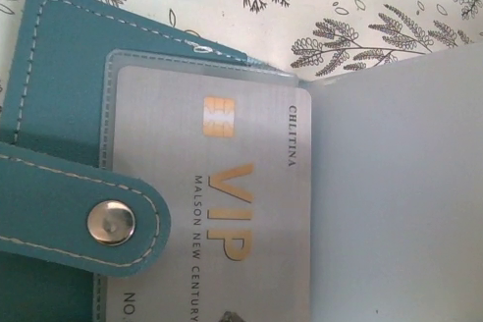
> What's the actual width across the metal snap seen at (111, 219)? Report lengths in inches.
0.4 inches.
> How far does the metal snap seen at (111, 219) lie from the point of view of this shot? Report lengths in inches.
3.5 inches.
